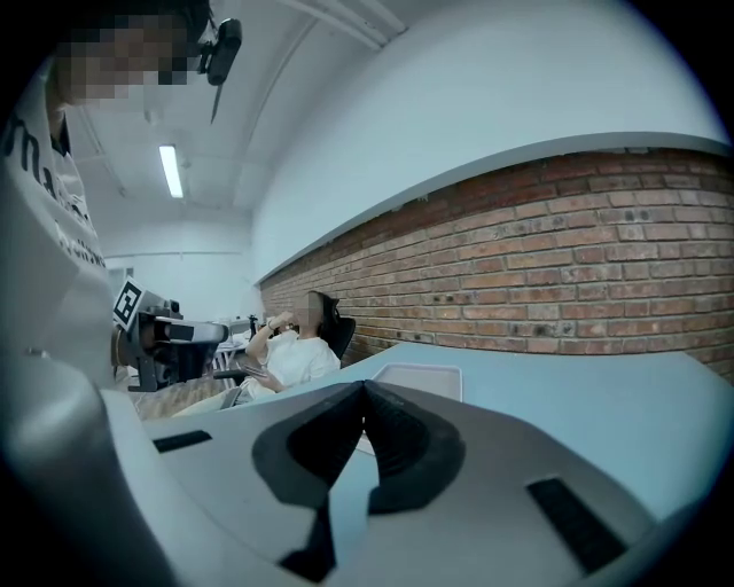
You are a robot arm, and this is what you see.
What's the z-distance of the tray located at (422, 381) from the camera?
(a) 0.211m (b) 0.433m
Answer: b
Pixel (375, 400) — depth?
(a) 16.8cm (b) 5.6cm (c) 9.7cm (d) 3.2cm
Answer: c
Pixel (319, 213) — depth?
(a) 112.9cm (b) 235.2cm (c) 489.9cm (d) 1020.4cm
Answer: a
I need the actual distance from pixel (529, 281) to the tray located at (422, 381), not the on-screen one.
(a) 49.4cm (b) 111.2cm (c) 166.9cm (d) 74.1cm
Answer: a
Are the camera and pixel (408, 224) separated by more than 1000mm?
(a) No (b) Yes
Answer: a
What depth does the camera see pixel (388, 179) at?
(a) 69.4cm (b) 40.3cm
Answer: a
